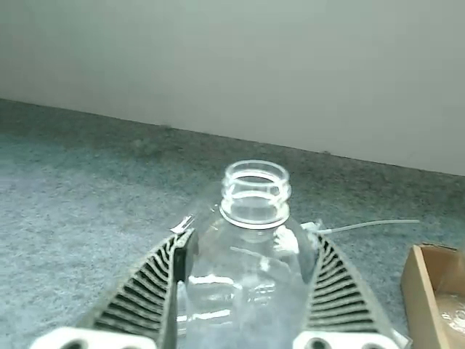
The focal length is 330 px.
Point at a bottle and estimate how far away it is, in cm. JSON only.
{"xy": [251, 258], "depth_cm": 9.9}
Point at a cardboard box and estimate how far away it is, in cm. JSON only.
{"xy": [429, 262], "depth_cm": 26.1}
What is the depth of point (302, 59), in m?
0.42
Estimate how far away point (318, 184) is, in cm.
40.4
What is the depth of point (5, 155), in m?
0.43
